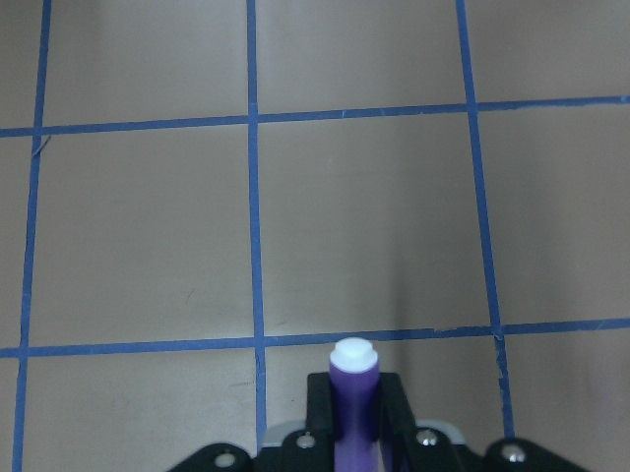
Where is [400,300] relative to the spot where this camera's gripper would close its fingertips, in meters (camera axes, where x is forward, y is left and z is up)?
(0.308, -0.072, -0.007)

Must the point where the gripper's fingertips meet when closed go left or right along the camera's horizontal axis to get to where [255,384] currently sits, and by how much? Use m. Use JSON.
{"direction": "left", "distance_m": 0.075}

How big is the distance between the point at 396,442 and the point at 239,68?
482 mm

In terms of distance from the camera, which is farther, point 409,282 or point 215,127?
point 215,127

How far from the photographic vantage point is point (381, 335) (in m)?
0.46

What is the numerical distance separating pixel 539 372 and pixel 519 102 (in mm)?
287

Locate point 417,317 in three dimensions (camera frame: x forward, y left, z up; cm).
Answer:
(46.5, -10.2, -8.1)

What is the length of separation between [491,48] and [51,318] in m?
0.56

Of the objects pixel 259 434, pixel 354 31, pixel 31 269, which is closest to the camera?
pixel 259 434

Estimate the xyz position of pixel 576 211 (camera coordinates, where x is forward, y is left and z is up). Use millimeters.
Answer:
(480, -272, 27)

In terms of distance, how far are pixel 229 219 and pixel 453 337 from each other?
261mm

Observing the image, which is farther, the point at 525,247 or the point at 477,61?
the point at 477,61

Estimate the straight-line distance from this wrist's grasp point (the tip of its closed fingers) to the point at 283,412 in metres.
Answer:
0.32

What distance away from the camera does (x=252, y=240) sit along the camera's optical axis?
1.582 ft

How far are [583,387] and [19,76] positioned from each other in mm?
694

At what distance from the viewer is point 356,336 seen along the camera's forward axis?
463mm

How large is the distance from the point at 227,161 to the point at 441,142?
0.23 meters

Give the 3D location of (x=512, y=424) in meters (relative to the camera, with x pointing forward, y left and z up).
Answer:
(0.445, -0.190, -0.183)

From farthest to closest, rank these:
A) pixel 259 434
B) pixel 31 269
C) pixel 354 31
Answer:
1. pixel 354 31
2. pixel 31 269
3. pixel 259 434

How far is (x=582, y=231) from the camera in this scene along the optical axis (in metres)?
0.48

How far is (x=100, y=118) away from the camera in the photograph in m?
0.51

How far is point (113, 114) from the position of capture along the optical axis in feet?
1.67

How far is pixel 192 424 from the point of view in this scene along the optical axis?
0.45 metres

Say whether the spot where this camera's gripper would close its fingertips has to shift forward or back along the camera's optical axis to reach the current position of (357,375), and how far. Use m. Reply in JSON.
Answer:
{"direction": "back", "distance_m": 0.019}

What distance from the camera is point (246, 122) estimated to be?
505 millimetres

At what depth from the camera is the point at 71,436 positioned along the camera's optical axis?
45.2 cm

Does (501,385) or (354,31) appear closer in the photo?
(501,385)
